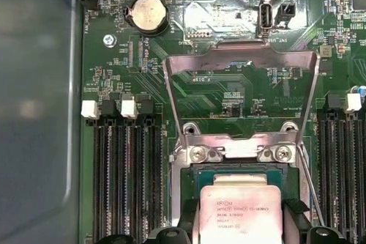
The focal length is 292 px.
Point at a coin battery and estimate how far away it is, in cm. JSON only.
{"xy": [146, 15], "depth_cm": 16.2}
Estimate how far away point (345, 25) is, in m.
0.166
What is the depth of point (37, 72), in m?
0.132
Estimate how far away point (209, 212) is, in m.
0.154
